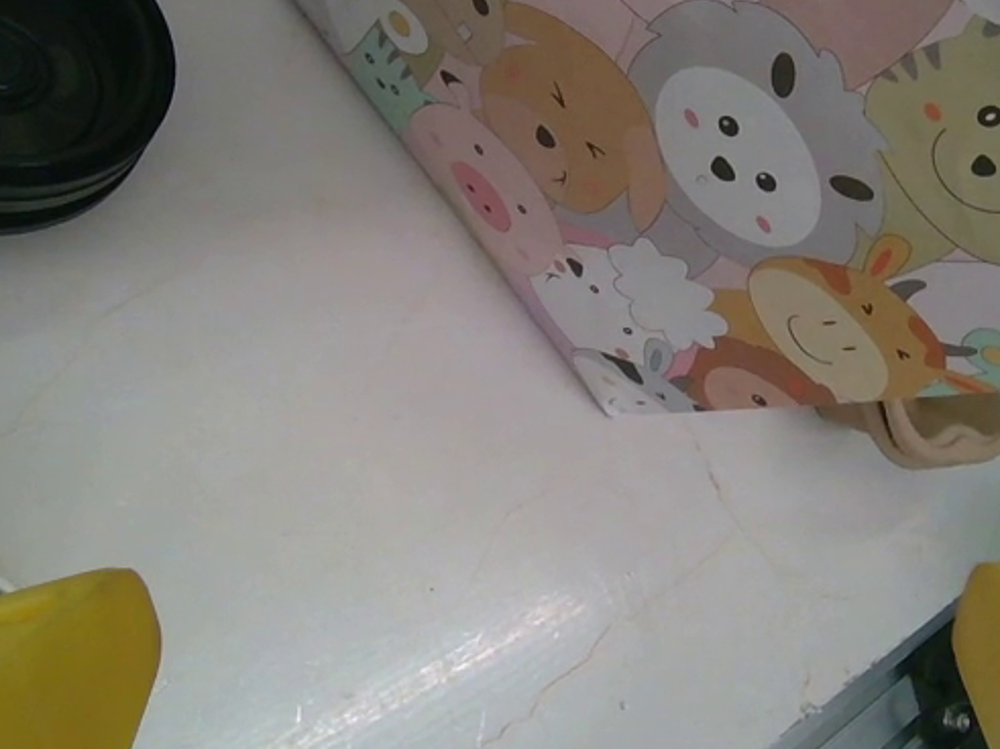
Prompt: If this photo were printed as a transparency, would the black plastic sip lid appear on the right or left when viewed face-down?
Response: right

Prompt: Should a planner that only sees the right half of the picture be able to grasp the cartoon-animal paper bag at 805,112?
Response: yes

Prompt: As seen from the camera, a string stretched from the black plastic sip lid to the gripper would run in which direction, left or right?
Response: right

